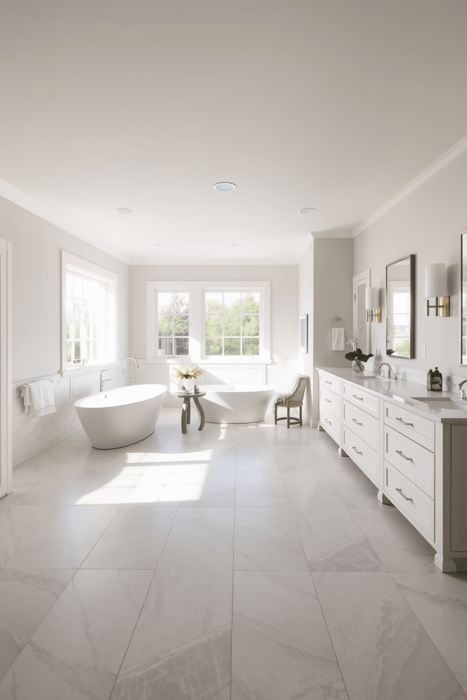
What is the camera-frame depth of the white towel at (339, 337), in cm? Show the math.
Edge pixels: (338, 327), (338, 350)
True size across the line of sight ≈ 29.9 cm
Apparent size = 350 - 327 = 23 px
Focal length ≈ 390 px
Depth = focal length * true size / apparent size = 390 * 29.9 / 23 = 507.0 cm
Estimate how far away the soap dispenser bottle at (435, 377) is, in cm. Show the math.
Edge pixels: (435, 367), (435, 391)
True size across the line of sight ≈ 18.1 cm
Apparent size = 391 - 367 = 24 px
Depth = focal length * true size / apparent size = 390 * 18.1 / 24 = 294.1 cm
